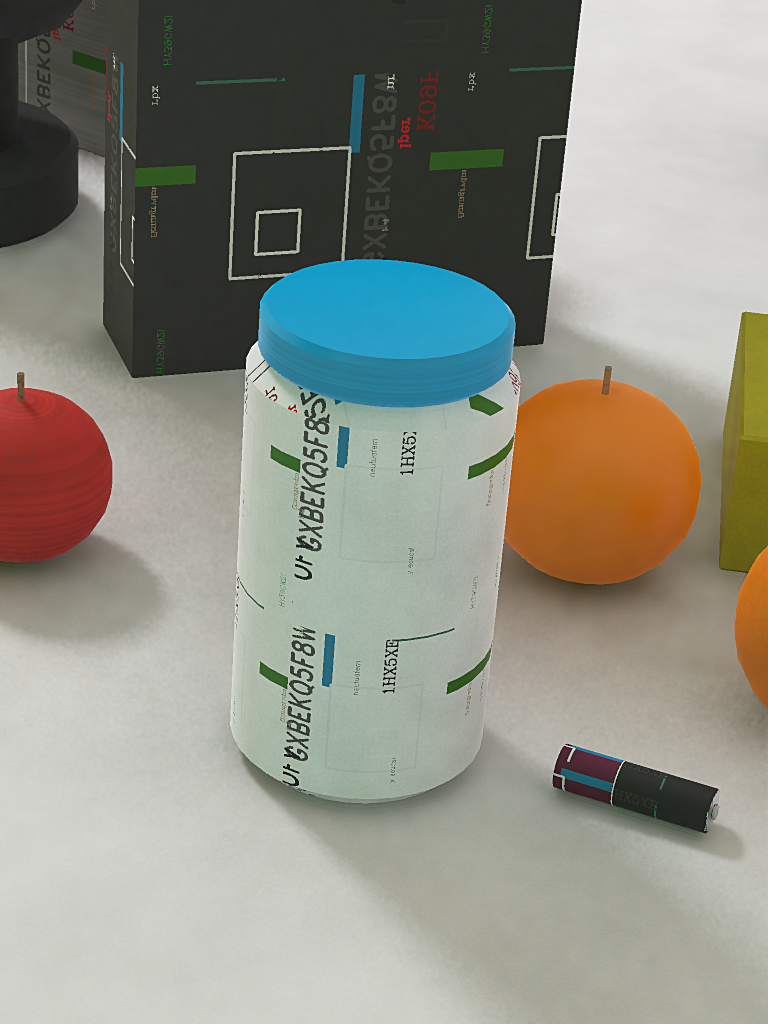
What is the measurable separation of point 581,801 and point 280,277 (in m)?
0.32

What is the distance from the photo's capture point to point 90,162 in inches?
46.15

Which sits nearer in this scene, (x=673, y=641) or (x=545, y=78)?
(x=673, y=641)

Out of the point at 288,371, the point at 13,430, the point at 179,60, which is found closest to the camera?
the point at 288,371

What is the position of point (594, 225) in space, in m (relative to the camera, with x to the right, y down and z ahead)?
(0.105, -0.143, 1.144)

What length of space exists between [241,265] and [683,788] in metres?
0.34

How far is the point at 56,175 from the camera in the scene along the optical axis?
1.07 meters

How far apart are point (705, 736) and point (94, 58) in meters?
0.56

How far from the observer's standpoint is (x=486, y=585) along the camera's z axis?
68.6 centimetres

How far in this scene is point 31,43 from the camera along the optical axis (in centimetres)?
118.2

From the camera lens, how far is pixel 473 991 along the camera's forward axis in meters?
0.63

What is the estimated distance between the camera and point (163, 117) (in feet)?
2.97

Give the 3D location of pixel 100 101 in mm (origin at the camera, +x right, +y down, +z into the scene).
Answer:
(-144, -208, 1166)

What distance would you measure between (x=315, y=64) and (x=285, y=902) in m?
0.39

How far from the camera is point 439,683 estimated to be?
687 mm

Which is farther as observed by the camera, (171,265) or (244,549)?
(171,265)

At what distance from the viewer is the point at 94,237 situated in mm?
1086

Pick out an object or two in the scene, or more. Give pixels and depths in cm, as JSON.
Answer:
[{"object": "jar", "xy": [371, 526], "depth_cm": 65.3}]
